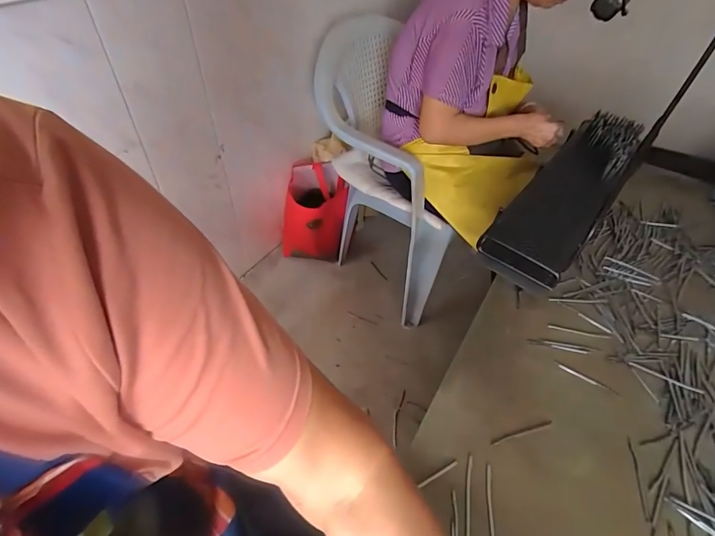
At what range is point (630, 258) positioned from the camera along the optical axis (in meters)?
0.79

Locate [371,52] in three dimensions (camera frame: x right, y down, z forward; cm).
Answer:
(3.8, -57.2, 104.0)

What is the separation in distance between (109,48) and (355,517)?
2.730ft

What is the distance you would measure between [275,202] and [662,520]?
1.13 meters

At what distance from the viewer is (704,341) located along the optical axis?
0.67m

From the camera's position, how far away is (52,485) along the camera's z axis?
20.3 centimetres

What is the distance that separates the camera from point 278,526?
52.0 cm

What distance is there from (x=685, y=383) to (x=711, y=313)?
182 millimetres

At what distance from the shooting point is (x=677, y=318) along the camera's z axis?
0.70 meters

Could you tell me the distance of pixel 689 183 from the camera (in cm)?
97.2

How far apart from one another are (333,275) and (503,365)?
2.600 ft

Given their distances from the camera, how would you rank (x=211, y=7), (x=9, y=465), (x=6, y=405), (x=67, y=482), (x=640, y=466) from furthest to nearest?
(x=211, y=7)
(x=640, y=466)
(x=67, y=482)
(x=9, y=465)
(x=6, y=405)

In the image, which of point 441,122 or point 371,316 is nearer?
point 441,122

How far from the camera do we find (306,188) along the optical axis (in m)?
1.33

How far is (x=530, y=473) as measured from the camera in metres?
0.53

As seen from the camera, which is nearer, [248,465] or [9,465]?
[9,465]

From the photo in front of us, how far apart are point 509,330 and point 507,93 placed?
58.0 centimetres

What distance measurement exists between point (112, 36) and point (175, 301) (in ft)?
2.43

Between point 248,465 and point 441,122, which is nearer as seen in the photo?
point 248,465

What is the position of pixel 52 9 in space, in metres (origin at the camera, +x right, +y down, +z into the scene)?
(-0.492, -0.416, 0.631)

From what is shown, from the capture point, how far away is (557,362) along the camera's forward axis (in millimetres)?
633

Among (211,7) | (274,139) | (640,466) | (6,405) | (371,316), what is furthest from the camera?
(371,316)

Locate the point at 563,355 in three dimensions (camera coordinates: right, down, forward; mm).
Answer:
(338, 143, 642)
